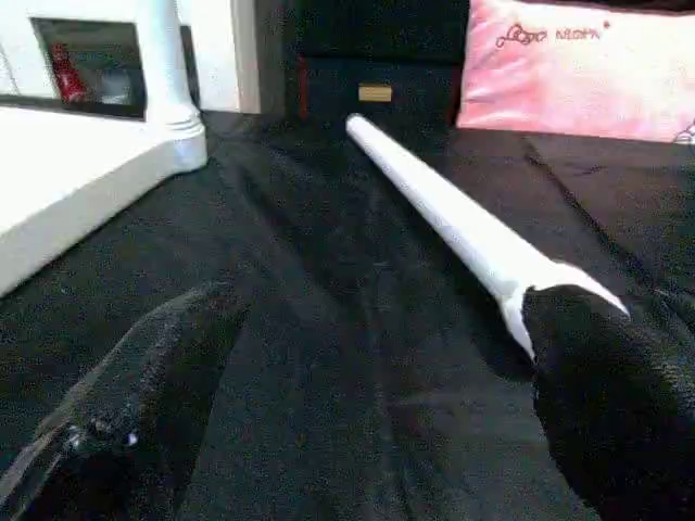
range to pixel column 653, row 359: 0.06 metres
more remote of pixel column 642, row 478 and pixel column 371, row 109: pixel column 371, row 109
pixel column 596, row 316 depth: 0.07 metres
